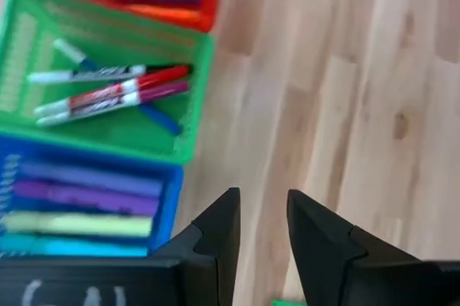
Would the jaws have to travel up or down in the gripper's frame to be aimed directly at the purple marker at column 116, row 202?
down
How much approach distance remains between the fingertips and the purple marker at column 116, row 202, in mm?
117 millimetres
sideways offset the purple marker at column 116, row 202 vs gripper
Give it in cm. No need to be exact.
left 12 centimetres
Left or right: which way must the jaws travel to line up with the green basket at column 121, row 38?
left
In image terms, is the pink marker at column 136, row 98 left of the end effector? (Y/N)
Y
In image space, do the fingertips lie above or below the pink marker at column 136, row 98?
below
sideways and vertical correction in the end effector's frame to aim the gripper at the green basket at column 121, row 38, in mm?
left 121 millimetres; up 70 millimetres
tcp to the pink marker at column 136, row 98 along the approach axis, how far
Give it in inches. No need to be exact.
6 inches
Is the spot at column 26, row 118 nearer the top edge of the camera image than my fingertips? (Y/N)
Y
